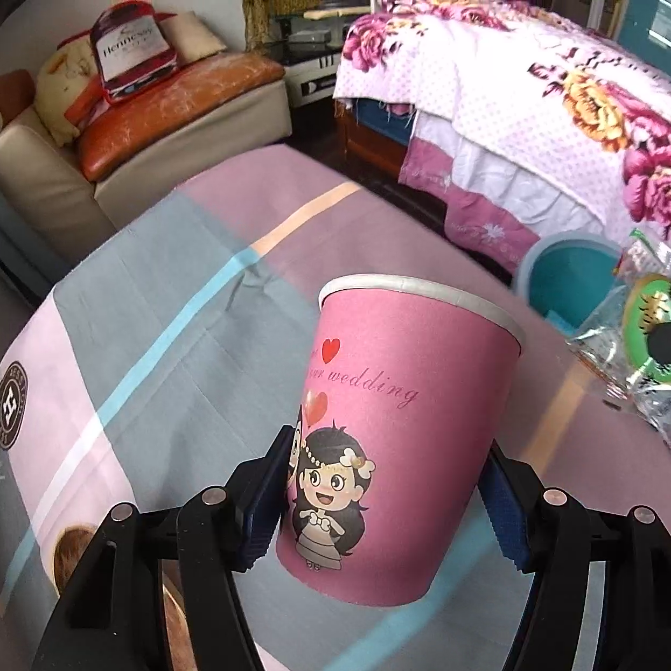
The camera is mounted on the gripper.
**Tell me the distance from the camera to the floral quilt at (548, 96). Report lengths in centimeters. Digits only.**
29.6

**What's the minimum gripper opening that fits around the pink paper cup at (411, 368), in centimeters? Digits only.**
5.3

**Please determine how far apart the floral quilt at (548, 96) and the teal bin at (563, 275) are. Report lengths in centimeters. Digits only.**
25.0

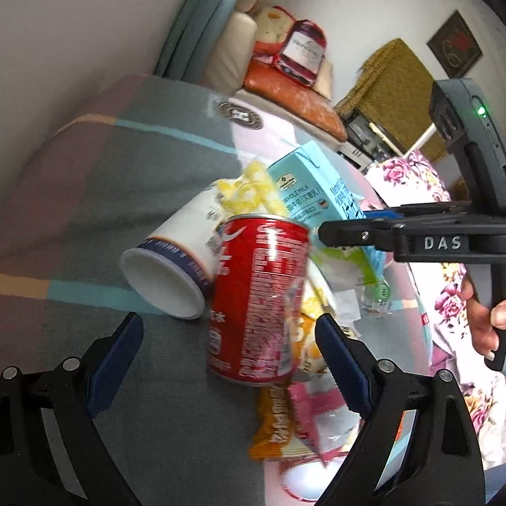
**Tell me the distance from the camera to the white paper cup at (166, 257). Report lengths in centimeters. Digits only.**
12.6

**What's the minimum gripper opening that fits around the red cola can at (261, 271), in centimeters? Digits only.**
5.0

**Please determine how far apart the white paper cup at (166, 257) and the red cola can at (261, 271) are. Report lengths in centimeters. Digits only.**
5.1

